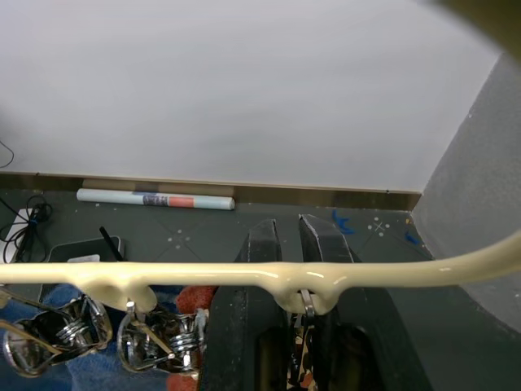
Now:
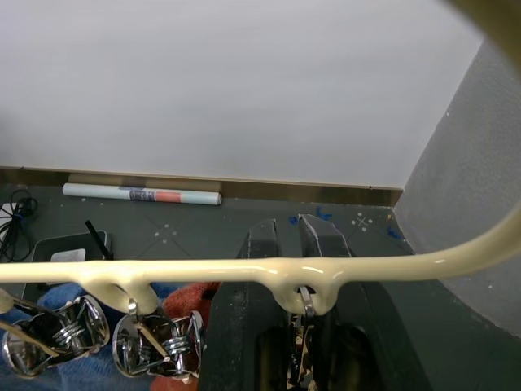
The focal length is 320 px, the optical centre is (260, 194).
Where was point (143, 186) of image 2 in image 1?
[156, 191]
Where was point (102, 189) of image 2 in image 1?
[115, 194]
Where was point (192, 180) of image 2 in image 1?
[205, 185]
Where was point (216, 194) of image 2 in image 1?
[230, 199]
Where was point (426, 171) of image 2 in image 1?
[446, 174]
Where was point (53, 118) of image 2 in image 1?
[67, 124]
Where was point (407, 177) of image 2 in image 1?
[426, 180]
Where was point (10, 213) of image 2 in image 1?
[26, 219]
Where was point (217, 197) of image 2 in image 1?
[230, 202]
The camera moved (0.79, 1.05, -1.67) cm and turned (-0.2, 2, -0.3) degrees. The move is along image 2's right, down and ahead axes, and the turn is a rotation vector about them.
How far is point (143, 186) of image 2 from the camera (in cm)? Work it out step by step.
Same point in image 1: (156, 191)
Lens distortion: small
With the camera's turn undone = (156, 191) rotated by (0.2, -2, 0.3) degrees = (144, 189)
Shift in y = 189 − 186 = 3 px, too small to triangulate
Depth ≈ 104.8 cm
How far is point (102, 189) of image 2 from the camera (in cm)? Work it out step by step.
Same point in image 1: (115, 194)
Lens distortion: small
With the camera's turn undone = (115, 194) rotated by (0.2, -2, 0.3) degrees = (101, 192)
Shift in y = 192 − 189 = 3 px, too small to triangulate
Depth ≈ 102.3 cm
